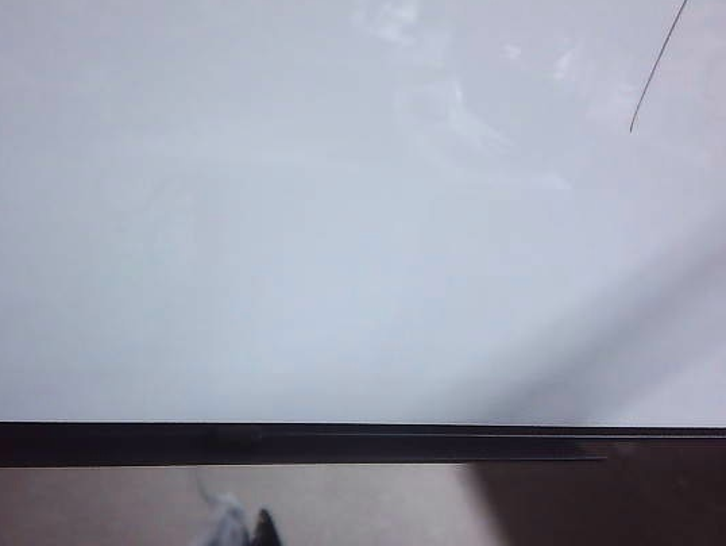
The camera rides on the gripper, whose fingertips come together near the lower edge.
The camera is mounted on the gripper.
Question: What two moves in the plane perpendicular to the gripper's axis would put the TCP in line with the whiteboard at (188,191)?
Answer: 6.2 cm to the left; 4.4 cm down

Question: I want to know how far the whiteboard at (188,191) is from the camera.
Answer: 35.7 cm

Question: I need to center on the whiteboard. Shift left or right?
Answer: left

